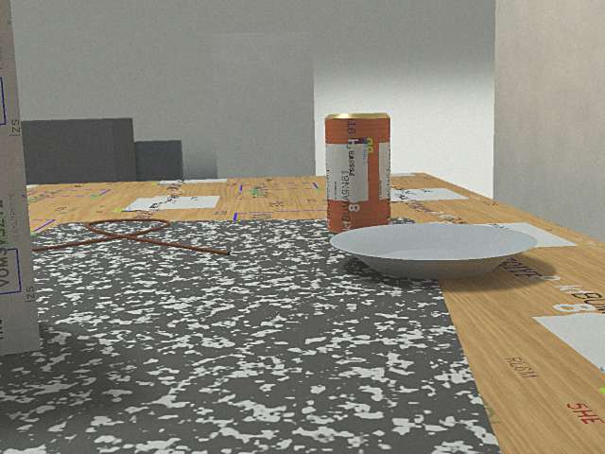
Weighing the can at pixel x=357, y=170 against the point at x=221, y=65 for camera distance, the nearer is the can at pixel x=357, y=170.
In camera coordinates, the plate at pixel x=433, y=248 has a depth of 64.5 centimeters.
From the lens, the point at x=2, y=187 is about 39.0 centimeters away.
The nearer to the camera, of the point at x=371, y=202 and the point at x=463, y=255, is the point at x=463, y=255.
